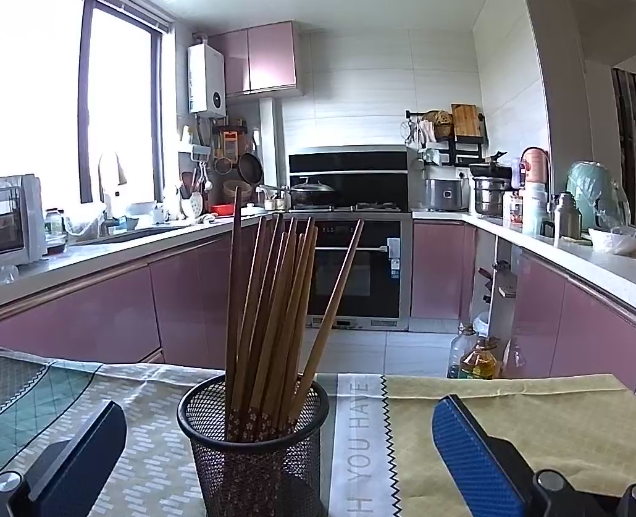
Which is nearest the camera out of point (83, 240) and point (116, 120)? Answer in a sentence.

I'd say point (83, 240).

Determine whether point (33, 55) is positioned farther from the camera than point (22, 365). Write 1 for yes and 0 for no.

1

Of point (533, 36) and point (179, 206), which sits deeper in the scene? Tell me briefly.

Looks like point (179, 206).

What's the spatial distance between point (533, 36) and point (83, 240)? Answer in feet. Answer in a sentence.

It's about 7 feet.

